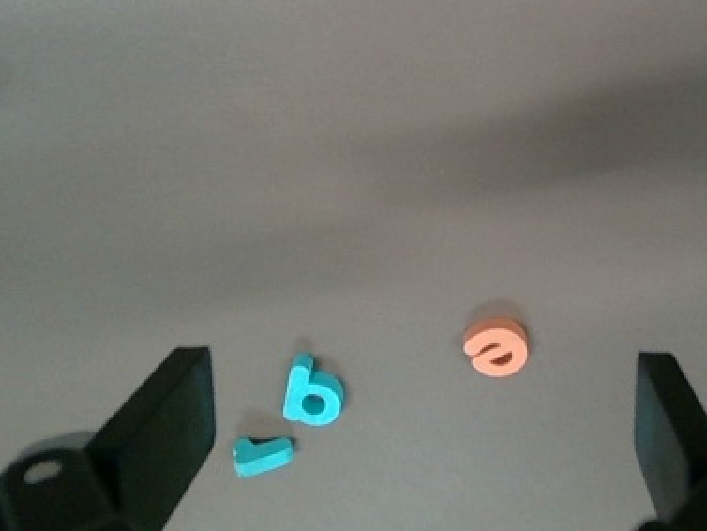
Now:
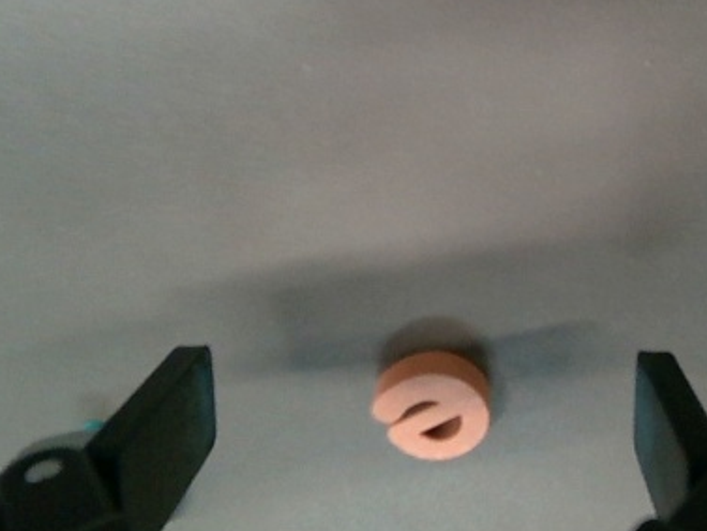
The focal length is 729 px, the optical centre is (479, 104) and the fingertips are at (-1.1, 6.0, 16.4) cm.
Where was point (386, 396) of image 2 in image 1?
[471, 341]
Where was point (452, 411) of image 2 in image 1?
[508, 349]
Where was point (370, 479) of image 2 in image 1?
[455, 387]
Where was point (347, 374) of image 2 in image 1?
[445, 321]
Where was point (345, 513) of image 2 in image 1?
[438, 407]
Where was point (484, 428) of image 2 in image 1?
[525, 358]
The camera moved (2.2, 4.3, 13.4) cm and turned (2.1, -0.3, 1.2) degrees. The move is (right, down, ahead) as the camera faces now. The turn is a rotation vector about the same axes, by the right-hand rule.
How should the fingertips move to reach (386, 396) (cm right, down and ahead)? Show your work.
Same point in image 1: (471, 341)
Lens distortion: small
With the camera's turn undone = (471, 341) rotated by (-2.1, 0.3, -1.2) degrees = (480, 371)
Parallax in x = 480 − 386 = 94 px
Pixels from centre = 480 − 479 = 1 px
Depth = (focal length × move right − pixels from centre × move ahead) / parallax = (729 × 2.2 − 1 × 13.4) / 94 = (1603.8 − 13.4) / 94 = 1590.4 / 94 = 16.9 cm
Right of the camera = (x − centre x) × depth / focal length = (386 − 479) × 16.9 / 729 = -2.2 cm
Down from the camera = (y − centre y) × depth / focal length = (396 − 104) × 16.9 / 729 = 6.8 cm
From the fingertips = (right, down, depth) − fingertips = (-2.2, 6.8, 16.9) − (-1.1, 6.0, 16.4) = (-1.1, 0.8, 0.5) cm
Is that point where the fingertips would close? yes
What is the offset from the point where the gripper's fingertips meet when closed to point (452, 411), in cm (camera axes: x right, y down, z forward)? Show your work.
Same point in image 1: (508, 349)
Lens distortion: small
With the camera's turn undone = (508, 349) rotated by (-2.1, 0.3, -1.2) degrees = (518, 378)
Parallax in x = 518 − 452 = 66 px
Pixels from centre = 518 − 479 = 39 px
Depth = (focal length × move right − pixels from centre × move ahead) / parallax = (729 × 2.2 − 39 × 13.4) / 66 = (1603.8 − 522.6) / 66 = 1081.2 / 66 = 16.4 cm
Right of the camera = (x − centre x) × depth / focal length = (452 − 479) × 16.4 / 729 = -0.6 cm
Down from the camera = (y − centre y) × depth / focal length = (411 − 104) × 16.4 / 729 = 6.9 cm
From the fingertips = (right, down, depth) − fingertips = (-0.6, 6.9, 16.4) − (-1.1, 6.0, 16.4) = (0.5, 0.9, 0.0) cm
Is that point where the fingertips would close? yes
